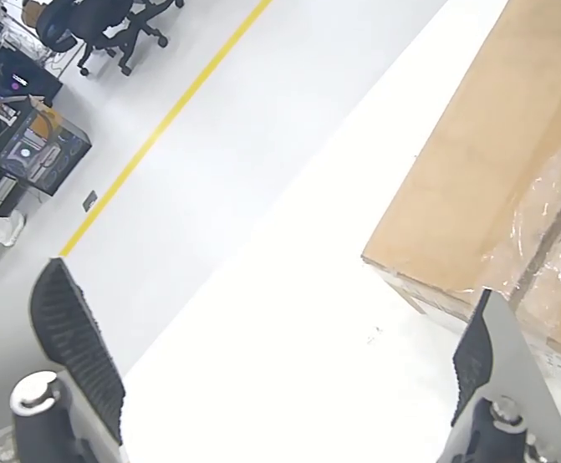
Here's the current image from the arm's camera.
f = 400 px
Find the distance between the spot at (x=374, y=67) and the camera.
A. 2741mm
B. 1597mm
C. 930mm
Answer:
B
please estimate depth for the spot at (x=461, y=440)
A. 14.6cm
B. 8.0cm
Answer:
B
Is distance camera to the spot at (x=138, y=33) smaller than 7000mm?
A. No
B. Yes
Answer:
B
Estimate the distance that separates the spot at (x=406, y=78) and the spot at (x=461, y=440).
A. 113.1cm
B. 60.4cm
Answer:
B
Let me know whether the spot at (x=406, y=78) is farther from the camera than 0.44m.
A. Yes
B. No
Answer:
A
